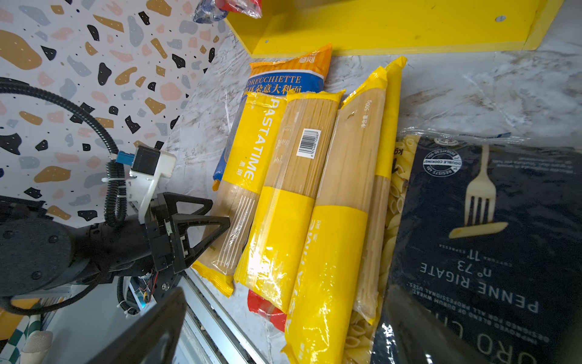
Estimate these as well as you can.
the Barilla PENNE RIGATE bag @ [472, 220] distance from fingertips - 171 millimeters
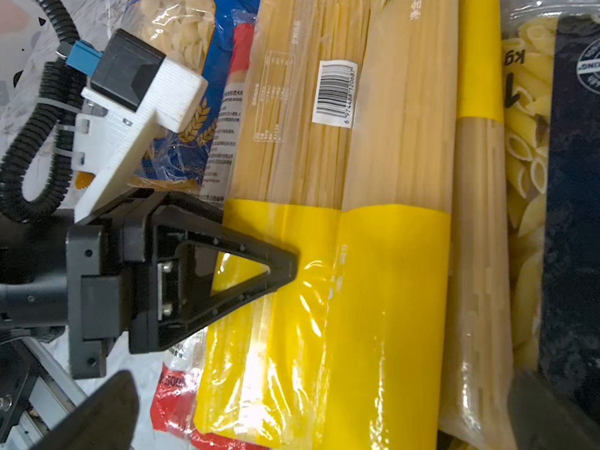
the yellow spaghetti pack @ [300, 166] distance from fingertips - 129 millimeters
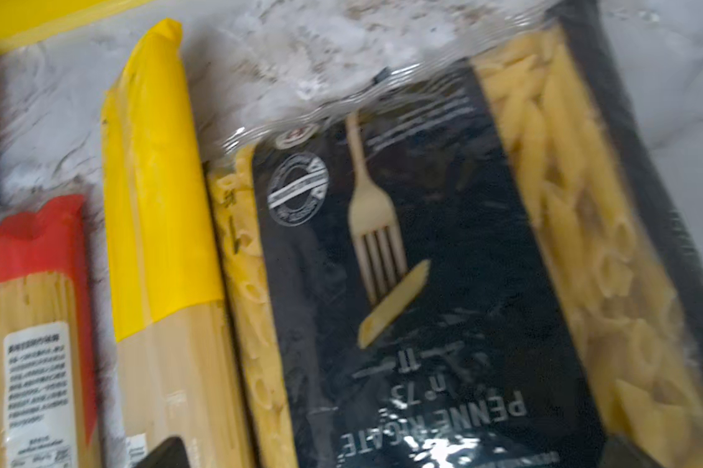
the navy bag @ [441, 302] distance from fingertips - 58 millimeters
